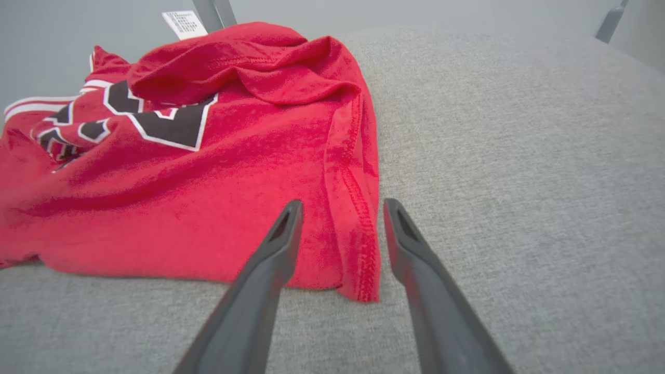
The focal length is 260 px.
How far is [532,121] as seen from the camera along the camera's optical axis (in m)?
0.18

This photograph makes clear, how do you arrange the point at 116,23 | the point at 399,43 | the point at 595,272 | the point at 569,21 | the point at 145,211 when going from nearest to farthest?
the point at 595,272, the point at 145,211, the point at 399,43, the point at 116,23, the point at 569,21

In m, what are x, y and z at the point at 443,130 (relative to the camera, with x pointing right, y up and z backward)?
(0.078, 0.040, -0.180)

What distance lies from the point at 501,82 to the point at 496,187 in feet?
0.39

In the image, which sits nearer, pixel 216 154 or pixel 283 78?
pixel 216 154

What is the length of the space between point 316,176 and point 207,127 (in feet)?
0.28

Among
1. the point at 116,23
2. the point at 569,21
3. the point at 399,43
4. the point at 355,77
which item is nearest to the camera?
the point at 355,77

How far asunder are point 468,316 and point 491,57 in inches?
10.48

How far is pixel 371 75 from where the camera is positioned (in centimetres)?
23.9

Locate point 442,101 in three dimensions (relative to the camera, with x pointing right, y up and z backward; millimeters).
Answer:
(86, 68, -202)

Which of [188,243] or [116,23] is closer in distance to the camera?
[188,243]

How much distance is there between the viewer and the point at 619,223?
0.13 m

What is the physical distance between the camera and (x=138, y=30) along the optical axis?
56.9 centimetres

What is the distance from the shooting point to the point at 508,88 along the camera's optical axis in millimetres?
206

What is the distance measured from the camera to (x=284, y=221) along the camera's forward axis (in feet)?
0.32

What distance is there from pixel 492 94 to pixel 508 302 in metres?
0.16

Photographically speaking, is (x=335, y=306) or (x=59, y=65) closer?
(x=335, y=306)

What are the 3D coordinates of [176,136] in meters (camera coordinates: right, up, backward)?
(-0.104, 0.033, -0.168)

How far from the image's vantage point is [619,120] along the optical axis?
17.4 centimetres

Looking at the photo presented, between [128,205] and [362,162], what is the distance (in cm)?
15.1

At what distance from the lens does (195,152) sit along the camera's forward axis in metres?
0.17

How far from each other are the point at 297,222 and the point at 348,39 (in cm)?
29.2

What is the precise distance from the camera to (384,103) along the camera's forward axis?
0.21 metres
